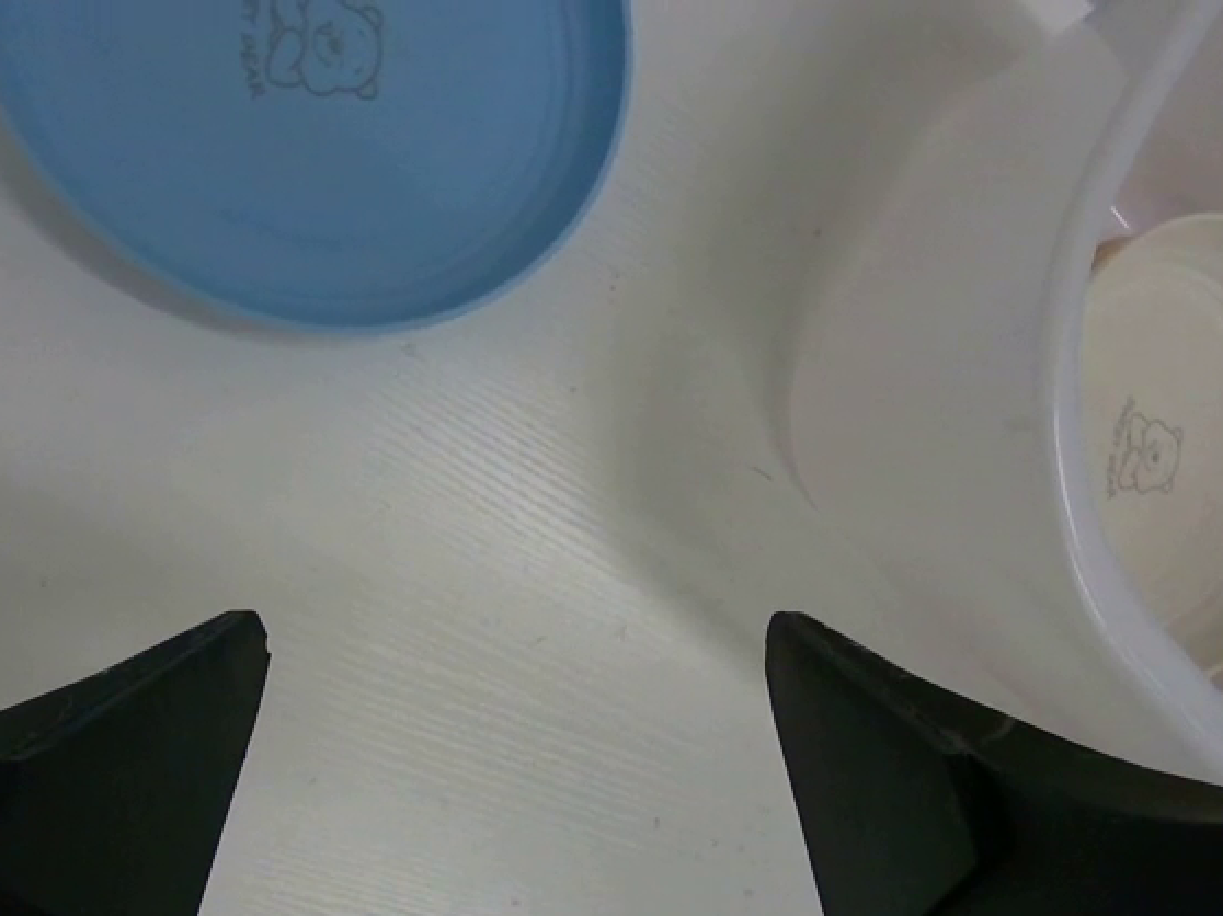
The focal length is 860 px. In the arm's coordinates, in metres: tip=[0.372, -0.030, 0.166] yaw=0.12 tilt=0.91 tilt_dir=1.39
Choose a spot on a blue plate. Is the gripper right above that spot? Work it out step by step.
Blue plate: at (292, 134)
Where the gripper would land: (382, 572)
Error right in the picture: about -0.028 m
Error up in the picture: about 0.141 m
Picture right, in the arm's axes = (cos(yaw), sin(yaw)) = (cos(0.12), sin(0.12)) = (0.993, 0.120)
Picture up, in the arm's axes = (-sin(yaw), cos(yaw)) = (-0.120, 0.993)
Move = error right * picture right + error up * picture up = -0.028 * (0.993, 0.120) + 0.141 * (-0.120, 0.993) = (-0.045, 0.137) m
Target = tip + move = (0.372, -0.030) + (-0.045, 0.137) = (0.327, 0.107) m
Distance to move = sqrt((-0.045)^2 + 0.137^2) = 0.144 m
Lined up (within 0.02 m)? 0.144 >= 0.02, so no
